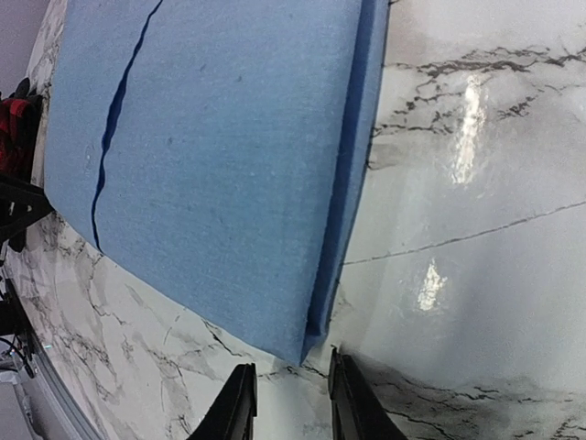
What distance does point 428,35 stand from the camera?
8.0 centimetres

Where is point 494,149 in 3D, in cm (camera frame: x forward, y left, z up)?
(7.2, -5.7, 1.8)

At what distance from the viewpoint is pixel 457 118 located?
0.255ft

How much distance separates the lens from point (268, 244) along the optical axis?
94mm

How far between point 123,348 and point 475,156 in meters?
0.209

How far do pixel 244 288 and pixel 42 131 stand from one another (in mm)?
359

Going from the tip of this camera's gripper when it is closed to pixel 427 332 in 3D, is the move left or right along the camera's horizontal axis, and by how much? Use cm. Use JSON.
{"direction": "right", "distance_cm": 4.0}

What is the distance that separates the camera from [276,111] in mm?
92

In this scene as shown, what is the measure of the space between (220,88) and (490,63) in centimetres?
8.9

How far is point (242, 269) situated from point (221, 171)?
0.033 m

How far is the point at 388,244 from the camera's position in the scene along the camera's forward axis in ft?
0.292

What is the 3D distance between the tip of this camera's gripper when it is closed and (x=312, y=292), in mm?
30

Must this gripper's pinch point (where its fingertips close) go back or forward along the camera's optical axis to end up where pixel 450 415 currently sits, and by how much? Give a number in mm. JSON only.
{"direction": "back", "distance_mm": 18}

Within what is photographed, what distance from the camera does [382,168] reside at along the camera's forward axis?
0.296ft

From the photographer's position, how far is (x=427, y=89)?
82 millimetres

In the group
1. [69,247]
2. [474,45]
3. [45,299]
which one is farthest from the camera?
[45,299]

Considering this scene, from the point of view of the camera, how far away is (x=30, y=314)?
0.335 m

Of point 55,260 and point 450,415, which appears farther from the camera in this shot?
point 55,260

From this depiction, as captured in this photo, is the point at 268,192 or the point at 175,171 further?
the point at 175,171

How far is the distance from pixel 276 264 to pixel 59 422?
491 millimetres

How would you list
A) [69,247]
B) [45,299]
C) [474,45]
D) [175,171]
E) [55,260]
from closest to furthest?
1. [474,45]
2. [175,171]
3. [69,247]
4. [55,260]
5. [45,299]

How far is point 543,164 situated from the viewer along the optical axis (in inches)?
2.54

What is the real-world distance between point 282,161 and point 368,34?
0.050 m

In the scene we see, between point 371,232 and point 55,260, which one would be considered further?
point 55,260

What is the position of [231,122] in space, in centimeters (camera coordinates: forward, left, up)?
(10.2, 1.8, 3.2)

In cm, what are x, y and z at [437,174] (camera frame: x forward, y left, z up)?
(8.1, -4.3, 1.2)

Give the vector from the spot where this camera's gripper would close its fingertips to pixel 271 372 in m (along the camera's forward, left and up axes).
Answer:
(0.017, 0.006, -0.007)
